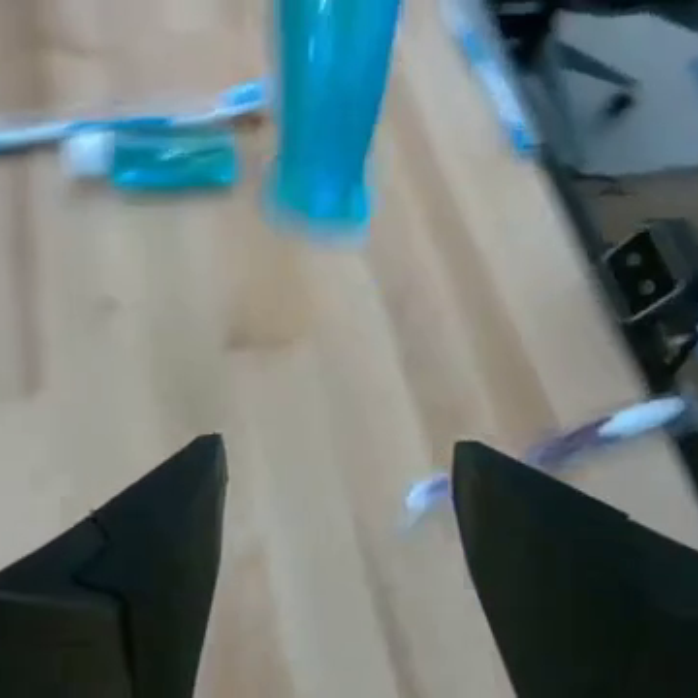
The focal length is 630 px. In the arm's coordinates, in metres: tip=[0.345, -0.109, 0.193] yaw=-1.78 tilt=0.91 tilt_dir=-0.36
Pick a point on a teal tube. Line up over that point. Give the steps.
Teal tube: at (330, 31)
Spot straight below the gripper: (229, 621)
Error right in the picture ≈ -0.003 m
Error up in the picture ≈ 0.092 m
Picture right, in the arm's axes = (cos(yaw), sin(yaw)) = (cos(-1.78), sin(-1.78)) = (-0.208, -0.978)
Picture up, in the arm's axes = (-sin(yaw), cos(yaw)) = (0.978, -0.208)
Move = error right * picture right + error up * picture up = -0.003 * (-0.208, -0.978) + 0.092 * (0.978, -0.208) = (0.091, -0.016) m
Goal = tip + move = (0.345, -0.109) + (0.091, -0.016) = (0.436, -0.125) m
Length of the move = sqrt(0.091^2 + (-0.016)^2) = 0.092 m
Lined up to begin with (within 0.02 m)? 0.092 >= 0.02, so no
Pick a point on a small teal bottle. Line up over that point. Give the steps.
Small teal bottle: at (171, 158)
Spot straight below the gripper: (229, 621)
Error right in the picture ≈ -0.046 m
Error up in the picture ≈ 0.231 m
Picture right, in the arm's axes = (cos(yaw), sin(yaw)) = (cos(-1.78), sin(-1.78)) = (-0.208, -0.978)
Picture up, in the arm's axes = (-sin(yaw), cos(yaw)) = (0.978, -0.208)
Move = error right * picture right + error up * picture up = -0.046 * (-0.208, -0.978) + 0.231 * (0.978, -0.208) = (0.235, -0.003) m
Goal = tip + move = (0.345, -0.109) + (0.235, -0.003) = (0.580, -0.112) m
Length of the move = sqrt(0.235^2 + (-0.003)^2) = 0.235 m
Lined up to begin with (within 0.02 m)? 0.235 >= 0.02, so no
